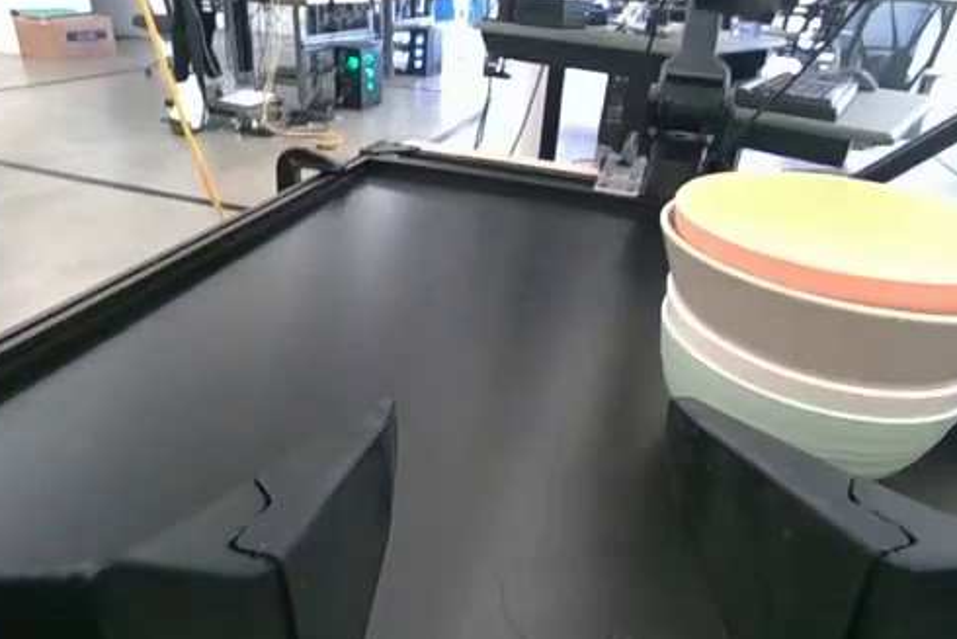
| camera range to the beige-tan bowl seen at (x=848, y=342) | 9.6 inches |
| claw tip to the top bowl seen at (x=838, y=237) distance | 11.4 inches |
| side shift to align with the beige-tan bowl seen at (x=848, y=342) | right: 5.2 inches |
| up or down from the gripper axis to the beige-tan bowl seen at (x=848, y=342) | down |
